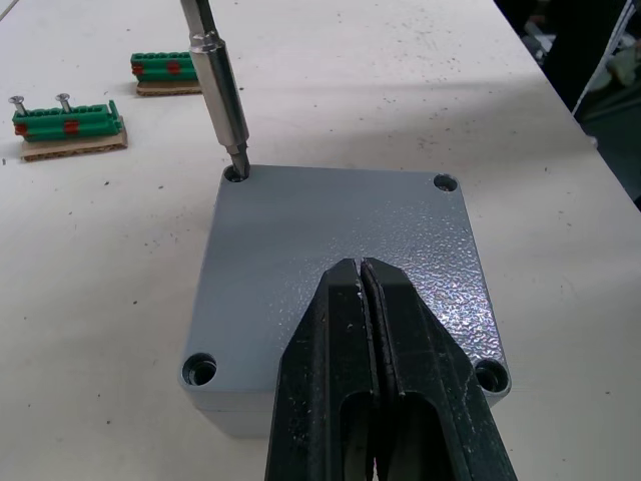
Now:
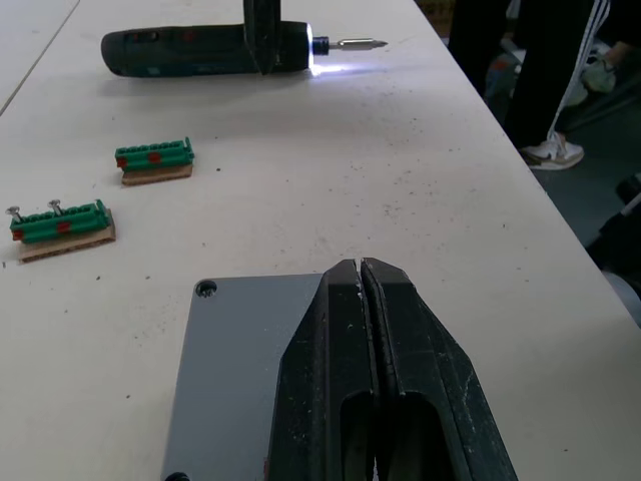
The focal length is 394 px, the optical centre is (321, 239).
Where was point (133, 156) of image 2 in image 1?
[150, 63]
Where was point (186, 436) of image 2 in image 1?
[213, 319]
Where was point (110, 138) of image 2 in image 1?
[125, 48]
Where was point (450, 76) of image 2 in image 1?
[492, 21]
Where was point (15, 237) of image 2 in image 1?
[17, 132]
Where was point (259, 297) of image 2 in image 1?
[298, 188]
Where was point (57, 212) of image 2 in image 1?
[65, 109]
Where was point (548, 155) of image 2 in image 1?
hidden
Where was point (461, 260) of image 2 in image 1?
[499, 198]
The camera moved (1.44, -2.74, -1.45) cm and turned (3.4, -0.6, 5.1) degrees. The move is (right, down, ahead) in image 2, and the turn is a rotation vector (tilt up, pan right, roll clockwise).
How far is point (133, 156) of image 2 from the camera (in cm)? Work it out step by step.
In image 1: (150, 63)
Lens distortion: small
Without the rotation = (150, 63) rotated by (-3.4, 0.6, -5.1) degrees = (145, 106)
Shift in y = 106 - 156 = -50 px
Pixels from centre = 106 - 239 = -133 px
Depth = (focal length * move down - pixels from centre * move ahead) / shift = (394 * (-2.74) - (-133) * (-1.45)) / (-50) = (-1079.56 - 192.85) / (-50) = -1272.41 / (-50) = 25.4 cm
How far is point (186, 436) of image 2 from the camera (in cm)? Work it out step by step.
In image 1: (213, 319)
Lens distortion: small
Without the rotation = (213, 319) rotated by (-3.4, 0.6, -5.1) degrees = (225, 353)
Shift in y = 353 - 436 = -83 px
Pixels from centre = 353 - 239 = 114 px
Depth = (focal length * move down - pixels from centre * move ahead) / shift = (394 * (-2.74) - 114 * (-1.45)) / (-83) = (-1079.56 - (-165.3)) / (-83) = -914.26 / (-83) = 11.0 cm
